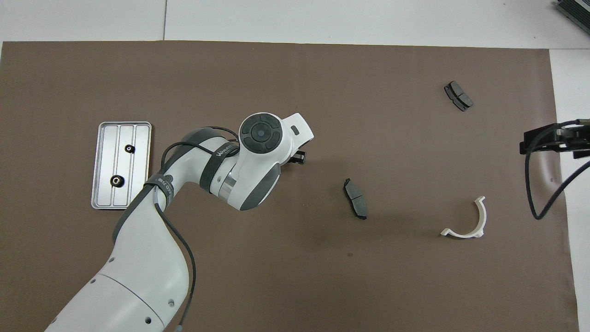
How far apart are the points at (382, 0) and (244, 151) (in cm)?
74.5
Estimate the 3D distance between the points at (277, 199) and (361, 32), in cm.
55.2
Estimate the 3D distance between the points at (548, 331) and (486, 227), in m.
0.303
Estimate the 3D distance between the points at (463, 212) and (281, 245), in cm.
50.2
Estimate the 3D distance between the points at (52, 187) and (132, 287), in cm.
68.4
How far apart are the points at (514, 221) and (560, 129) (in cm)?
50.8
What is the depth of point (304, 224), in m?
0.856
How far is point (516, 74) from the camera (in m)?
0.926
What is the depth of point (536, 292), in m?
0.843
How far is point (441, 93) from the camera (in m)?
0.912
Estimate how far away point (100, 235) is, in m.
0.841
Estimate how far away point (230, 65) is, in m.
0.923
